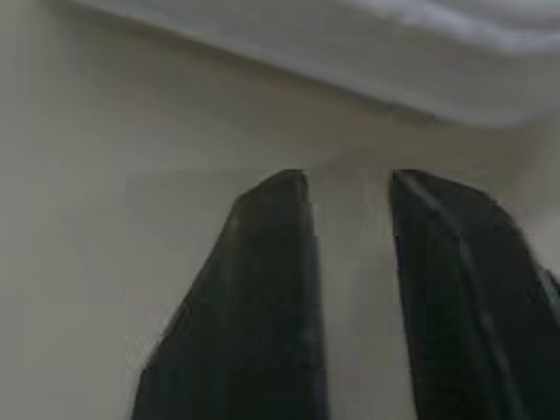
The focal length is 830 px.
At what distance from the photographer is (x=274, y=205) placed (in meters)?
0.077

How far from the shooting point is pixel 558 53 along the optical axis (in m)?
0.085

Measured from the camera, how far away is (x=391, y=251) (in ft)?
0.335

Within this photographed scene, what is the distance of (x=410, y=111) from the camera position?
0.352 ft

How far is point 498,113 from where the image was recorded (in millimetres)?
98

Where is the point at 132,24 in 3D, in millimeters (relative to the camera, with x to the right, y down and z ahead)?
(-21, -26, 115)

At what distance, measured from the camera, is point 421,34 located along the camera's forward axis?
88 mm

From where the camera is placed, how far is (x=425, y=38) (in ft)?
0.289

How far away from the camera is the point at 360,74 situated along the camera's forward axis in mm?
98

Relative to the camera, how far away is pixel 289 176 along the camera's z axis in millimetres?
84
